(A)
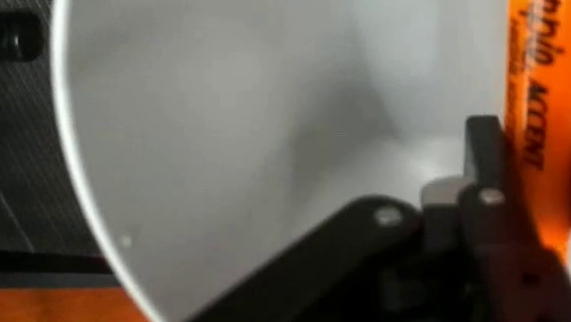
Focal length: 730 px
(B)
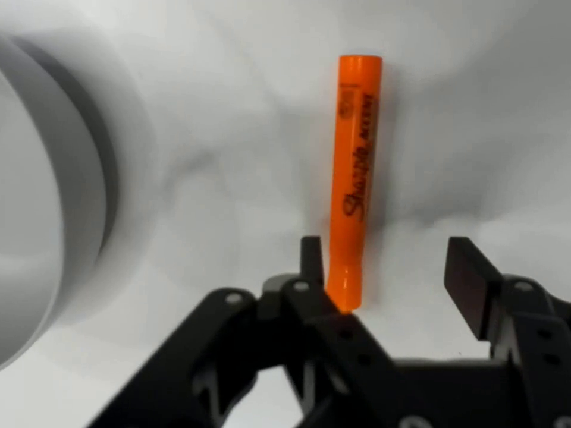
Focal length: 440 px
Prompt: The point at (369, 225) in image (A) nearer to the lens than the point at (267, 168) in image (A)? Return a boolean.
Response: True

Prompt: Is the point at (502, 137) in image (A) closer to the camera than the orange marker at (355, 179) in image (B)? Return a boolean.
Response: True

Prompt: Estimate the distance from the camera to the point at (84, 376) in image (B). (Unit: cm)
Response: 28.3

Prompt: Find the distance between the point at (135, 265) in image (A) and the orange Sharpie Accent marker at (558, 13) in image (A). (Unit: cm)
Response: 9.8

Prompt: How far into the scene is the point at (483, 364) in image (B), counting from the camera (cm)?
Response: 9.5

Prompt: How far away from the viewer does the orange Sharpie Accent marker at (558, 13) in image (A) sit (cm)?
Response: 12.9

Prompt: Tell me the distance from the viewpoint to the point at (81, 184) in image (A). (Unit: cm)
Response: 14.7

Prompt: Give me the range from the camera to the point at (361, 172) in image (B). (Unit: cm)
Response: 18.8

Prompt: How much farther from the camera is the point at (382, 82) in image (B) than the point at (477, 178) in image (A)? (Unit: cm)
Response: 6.1

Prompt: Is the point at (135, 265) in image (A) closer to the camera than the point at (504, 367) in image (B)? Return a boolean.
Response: False

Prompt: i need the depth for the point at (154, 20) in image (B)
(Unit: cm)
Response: 21.2

